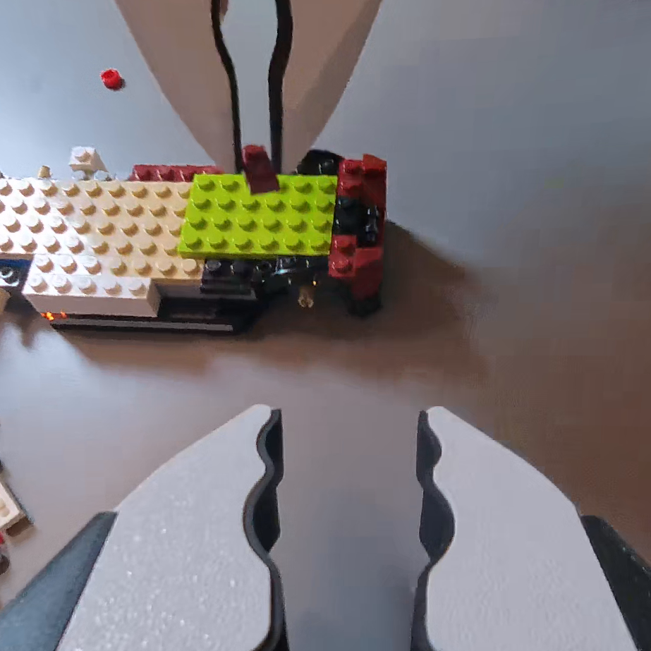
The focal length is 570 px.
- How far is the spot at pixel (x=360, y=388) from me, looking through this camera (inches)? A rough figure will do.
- That's 7 in.
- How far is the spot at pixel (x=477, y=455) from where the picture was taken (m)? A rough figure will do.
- Estimated at 0.10 m.
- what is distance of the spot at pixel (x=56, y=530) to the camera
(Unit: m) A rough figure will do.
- 0.16 m from the camera.
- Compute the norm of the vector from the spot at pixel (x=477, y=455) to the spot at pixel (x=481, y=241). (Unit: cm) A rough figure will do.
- approx 12 cm
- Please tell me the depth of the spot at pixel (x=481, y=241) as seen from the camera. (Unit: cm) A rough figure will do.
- It's 21 cm away.
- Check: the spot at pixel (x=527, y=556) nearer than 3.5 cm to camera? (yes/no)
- No.
